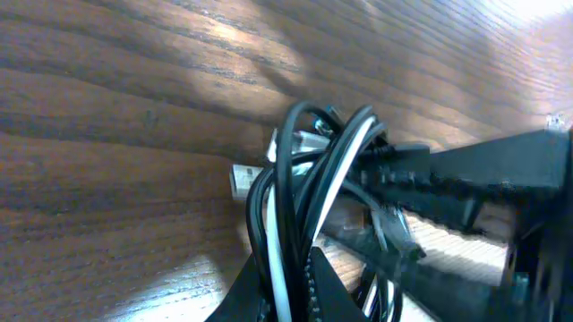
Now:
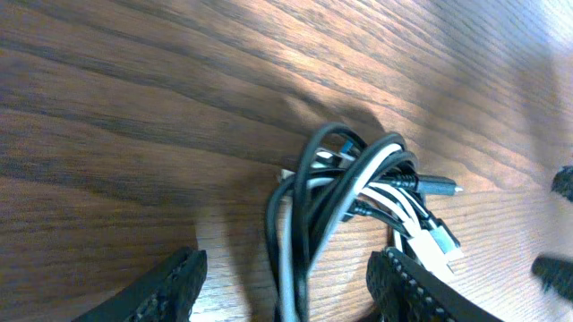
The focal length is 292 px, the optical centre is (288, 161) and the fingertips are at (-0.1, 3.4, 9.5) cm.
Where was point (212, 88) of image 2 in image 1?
[127, 74]
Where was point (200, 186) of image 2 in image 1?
[123, 186]
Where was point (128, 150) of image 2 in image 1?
[23, 151]
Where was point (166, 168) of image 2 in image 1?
[76, 169]
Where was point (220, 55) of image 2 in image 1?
[135, 35]
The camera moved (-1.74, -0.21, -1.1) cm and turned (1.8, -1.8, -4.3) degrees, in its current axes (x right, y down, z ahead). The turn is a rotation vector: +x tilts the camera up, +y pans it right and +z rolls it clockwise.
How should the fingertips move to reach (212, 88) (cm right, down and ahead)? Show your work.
In image 1: (127, 74)
Lens distortion: small
With the camera's turn undone = (127, 74) rotated by (-1.8, 1.8, 4.3) degrees = (147, 74)
Disparity in x = 147 - 212 = -65 px
Pixels from centre = 147 - 288 = -141 px
Depth = (focal length · move right - pixels from centre · move ahead) / disparity = (292 · (-1.74) - (-141) · (-1.1)) / (-65) = (-508.08 - 155.1) / (-65) = -663.18 / (-65) = 10.2 cm
Right of the camera = (x - centre x) · depth / focal length = (212 - 288) · 10.2 / 292 = -2.7 cm
Down from the camera = (y - centre y) · depth / focal length = (88 - 161) · 10.2 / 292 = -2.5 cm
From the fingertips = (right, down, depth) - fingertips = (-2.7, -2.5, 10.2) - (-0.1, 3.4, 9.5) = (-2.6, -5.9, 0.7) cm
Is that point where the fingertips would close? no
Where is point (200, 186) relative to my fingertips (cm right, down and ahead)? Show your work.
In image 1: (123, 186)
Lens distortion: small
With the camera's turn undone = (123, 186) rotated by (-1.8, 1.8, 4.3) degrees = (133, 183)
Disparity in x = 133 - 200 = -67 px
Pixels from centre = 133 - 288 = -155 px
Depth = (focal length · move right - pixels from centre · move ahead) / disparity = (292 · (-1.74) - (-155) · (-1.1)) / (-67) = (-508.08 - 170.5) / (-67) = -678.58 / (-67) = 10.1 cm
Right of the camera = (x - centre x) · depth / focal length = (200 - 288) · 10.1 / 292 = -3.0 cm
Down from the camera = (y - centre y) · depth / focal length = (186 - 161) · 10.1 / 292 = 0.9 cm
From the fingertips = (right, down, depth) - fingertips = (-3.0, 0.9, 10.1) - (-0.1, 3.4, 9.5) = (-2.9, -2.5, 0.6) cm
Is that point where the fingertips would close? no
